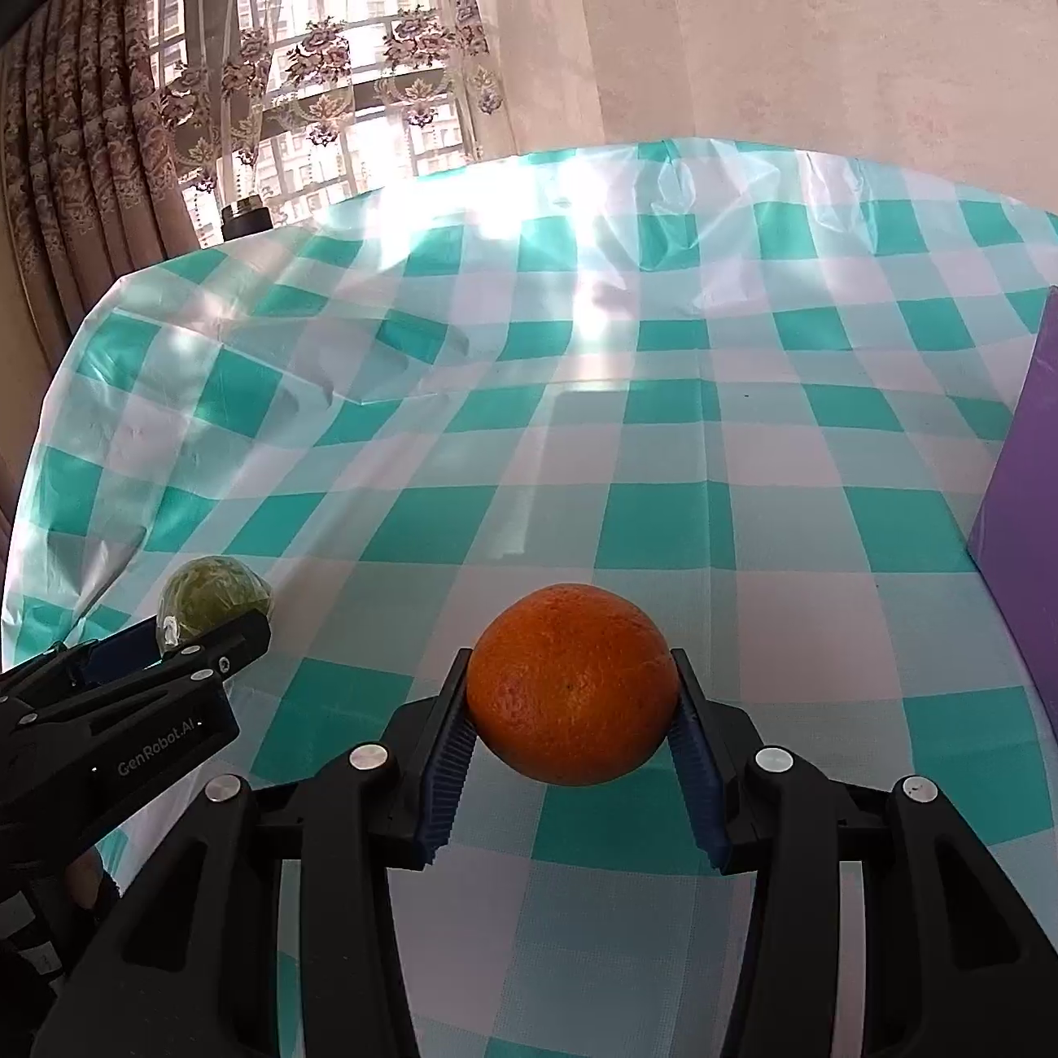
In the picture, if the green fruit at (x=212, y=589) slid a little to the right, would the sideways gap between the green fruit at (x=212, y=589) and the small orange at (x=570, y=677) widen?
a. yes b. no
b.
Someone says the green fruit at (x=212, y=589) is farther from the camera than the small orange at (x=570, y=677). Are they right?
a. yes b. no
a.
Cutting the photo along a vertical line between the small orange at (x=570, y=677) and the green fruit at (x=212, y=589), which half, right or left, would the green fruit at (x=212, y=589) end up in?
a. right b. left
b.
